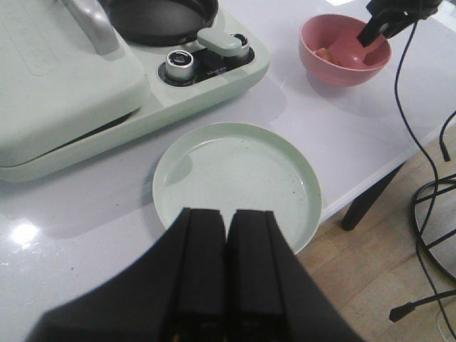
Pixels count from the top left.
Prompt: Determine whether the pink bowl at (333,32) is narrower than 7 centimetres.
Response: nope

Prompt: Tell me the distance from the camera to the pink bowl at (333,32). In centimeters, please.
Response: about 55.8 centimetres

